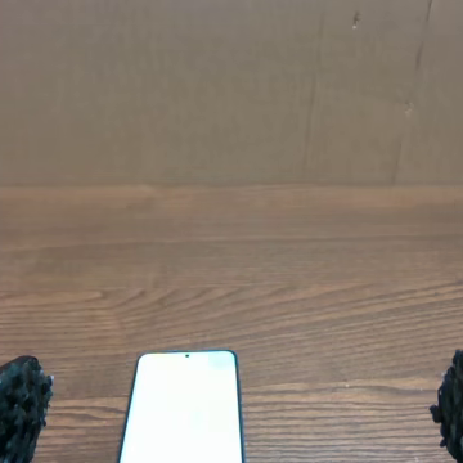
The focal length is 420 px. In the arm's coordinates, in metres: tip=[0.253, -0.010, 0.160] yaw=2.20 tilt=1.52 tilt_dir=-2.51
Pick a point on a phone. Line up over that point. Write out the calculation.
Phone: pixel (181, 430)
Where the gripper would land: below the image
Gap right in the image ≈ -0.034 m
Gap up in the image ≈ 0.103 m
Image right, in the arm's axes = (cos(yaw), sin(yaw)) = (cos(2.20), sin(2.20)) = (-0.589, 0.808)
Image up, in the arm's axes = (-sin(yaw), cos(yaw)) = (-0.808, -0.589)
Move = gap right · image right + gap up · image up = -0.034 · (-0.589, 0.808) + 0.103 · (-0.808, -0.589) = (-0.063, -0.088) m
Target = tip + move = (0.253, -0.010) + (-0.063, -0.088) = (0.190, -0.098) m
Distance to move = √((-0.063)² + (-0.088)²) = 0.108 m
Already lined up (within 0.02 m)? 0.108 ≥ 0.02, so no
